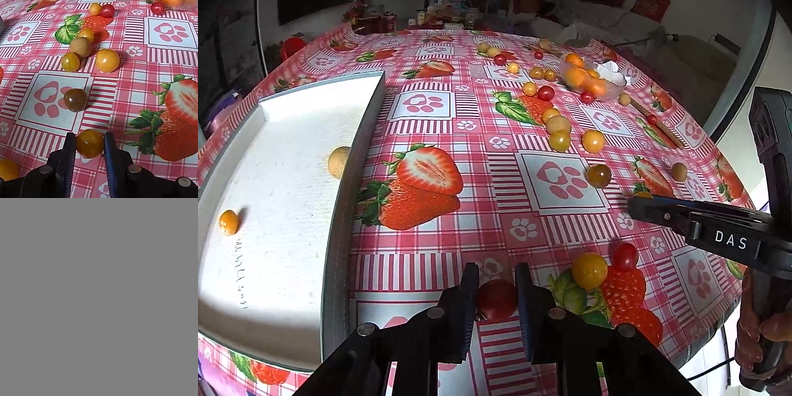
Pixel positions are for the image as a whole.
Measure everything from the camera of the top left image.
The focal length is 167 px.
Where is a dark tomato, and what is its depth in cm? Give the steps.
Pixel: (76, 99)
Opposite edges: (70, 88), (81, 111)
Size in the image = √((81 − 70)² + (111 − 88)²) = 25 px
True size ≈ 2.2 cm
Depth = focal length × true size ÷ size in the image = 167 × 2.2 ÷ 25 = 14.7 cm
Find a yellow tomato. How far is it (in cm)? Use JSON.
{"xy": [89, 143], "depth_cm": 11.1}
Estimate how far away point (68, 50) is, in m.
0.209
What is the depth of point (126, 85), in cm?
16.3
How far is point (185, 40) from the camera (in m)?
0.180
